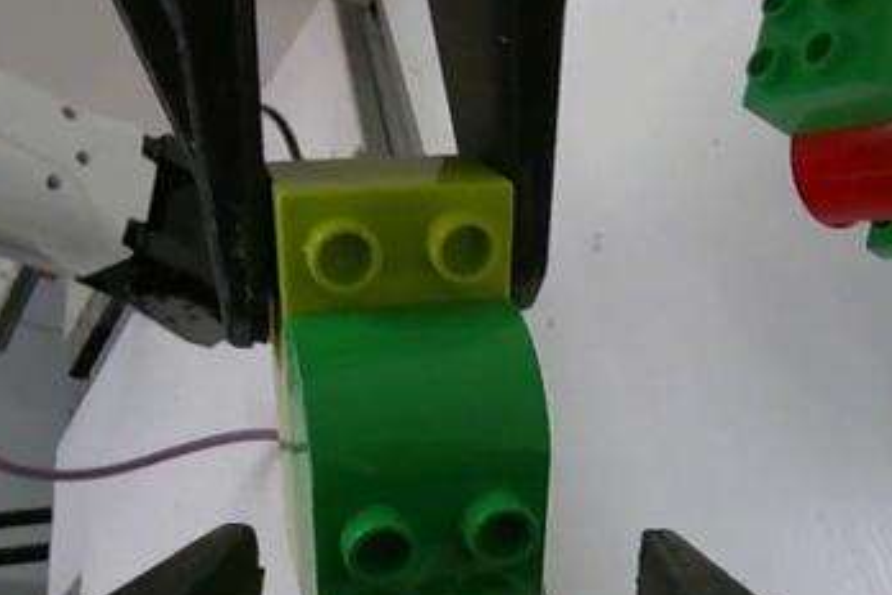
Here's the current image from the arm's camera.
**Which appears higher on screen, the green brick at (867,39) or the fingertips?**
the green brick at (867,39)

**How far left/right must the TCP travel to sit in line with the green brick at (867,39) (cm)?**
right 8.6

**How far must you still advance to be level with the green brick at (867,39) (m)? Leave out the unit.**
0.115

